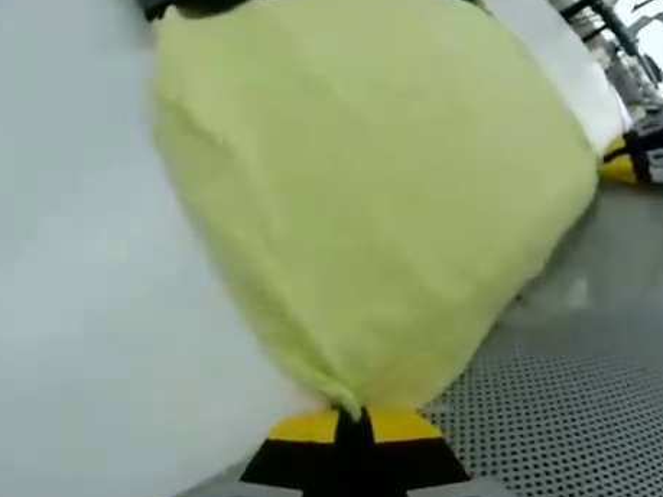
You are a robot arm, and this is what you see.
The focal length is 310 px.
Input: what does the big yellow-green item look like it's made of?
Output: It looks like soft, thin fabric.
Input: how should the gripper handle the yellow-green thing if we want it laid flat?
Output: Hold it by the edges or corners, pull gently until it's taut, then lower it slowly so it doesn't fold over.
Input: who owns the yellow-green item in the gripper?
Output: Can't tell who owns it from the photo.
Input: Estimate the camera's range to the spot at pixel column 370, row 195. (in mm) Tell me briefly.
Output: 132 millimeters, roughly.
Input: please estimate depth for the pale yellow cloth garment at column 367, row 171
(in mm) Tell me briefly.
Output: Approximately 134 millimeters.
